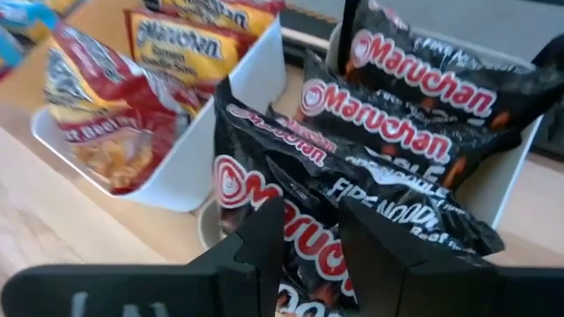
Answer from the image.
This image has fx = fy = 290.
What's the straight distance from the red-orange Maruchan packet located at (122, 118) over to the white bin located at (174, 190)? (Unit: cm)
Approximately 6.3 centimeters.
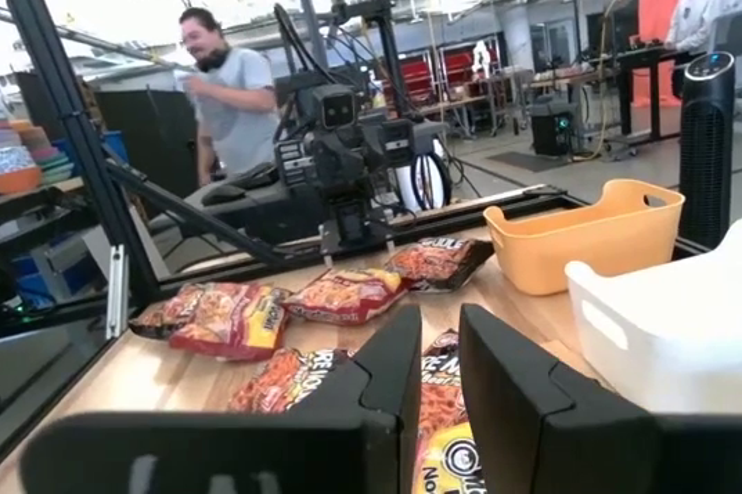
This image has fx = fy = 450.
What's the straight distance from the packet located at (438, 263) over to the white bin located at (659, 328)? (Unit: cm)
Approximately 30.9 centimeters.
